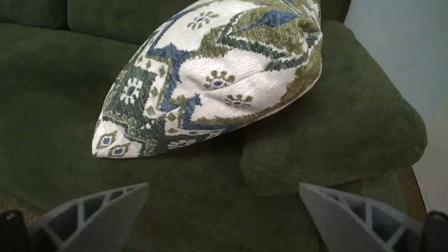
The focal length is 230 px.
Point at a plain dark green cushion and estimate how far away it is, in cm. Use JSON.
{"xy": [353, 128], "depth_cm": 29.9}
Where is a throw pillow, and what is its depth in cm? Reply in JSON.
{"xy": [233, 58], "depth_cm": 23.4}
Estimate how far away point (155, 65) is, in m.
0.30
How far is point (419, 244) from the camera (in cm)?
5.3
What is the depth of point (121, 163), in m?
0.44
